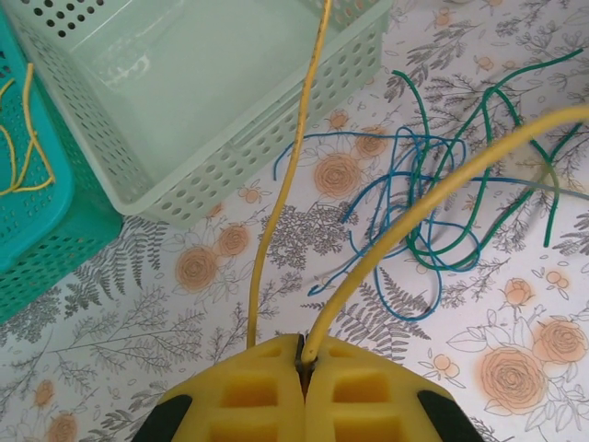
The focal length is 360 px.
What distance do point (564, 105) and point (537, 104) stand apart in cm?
1.8

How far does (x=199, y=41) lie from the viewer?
39.3cm

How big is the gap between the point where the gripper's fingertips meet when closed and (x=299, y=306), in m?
0.193

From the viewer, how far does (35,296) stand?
33.7 centimetres

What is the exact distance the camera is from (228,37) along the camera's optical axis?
1.261 feet

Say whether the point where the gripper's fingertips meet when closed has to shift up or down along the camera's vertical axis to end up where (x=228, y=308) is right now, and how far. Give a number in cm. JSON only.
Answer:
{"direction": "down", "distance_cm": 3.7}

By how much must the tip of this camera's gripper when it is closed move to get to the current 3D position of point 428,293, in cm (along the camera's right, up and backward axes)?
(9.5, -1.9, -17.0)

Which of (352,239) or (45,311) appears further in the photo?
(45,311)

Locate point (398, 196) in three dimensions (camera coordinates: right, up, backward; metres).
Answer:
(0.081, 0.020, -0.291)

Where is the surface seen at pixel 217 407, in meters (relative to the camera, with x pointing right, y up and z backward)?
(-0.014, -0.032, -0.061)

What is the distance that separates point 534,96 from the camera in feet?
0.947

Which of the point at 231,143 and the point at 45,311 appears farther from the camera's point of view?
the point at 45,311

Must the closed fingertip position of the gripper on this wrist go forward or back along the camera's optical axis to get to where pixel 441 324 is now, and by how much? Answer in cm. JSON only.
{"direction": "forward", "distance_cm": 16.2}

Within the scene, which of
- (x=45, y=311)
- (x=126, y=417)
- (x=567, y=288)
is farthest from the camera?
(x=45, y=311)

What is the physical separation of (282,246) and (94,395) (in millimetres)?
205

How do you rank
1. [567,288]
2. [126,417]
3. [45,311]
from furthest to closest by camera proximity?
[45,311]
[126,417]
[567,288]

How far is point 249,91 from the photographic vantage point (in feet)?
1.167

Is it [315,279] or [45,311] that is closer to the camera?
[315,279]

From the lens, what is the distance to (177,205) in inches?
11.18

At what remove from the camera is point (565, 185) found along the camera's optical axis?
0.862 feet

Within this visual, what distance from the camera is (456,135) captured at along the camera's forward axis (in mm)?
283

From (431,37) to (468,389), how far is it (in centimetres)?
29.7

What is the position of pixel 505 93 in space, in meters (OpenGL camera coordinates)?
(0.173, 0.106, -0.295)

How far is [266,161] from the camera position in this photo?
322mm

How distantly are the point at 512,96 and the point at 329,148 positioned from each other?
0.156 meters

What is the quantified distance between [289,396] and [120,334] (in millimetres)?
303

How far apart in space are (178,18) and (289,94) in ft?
0.818
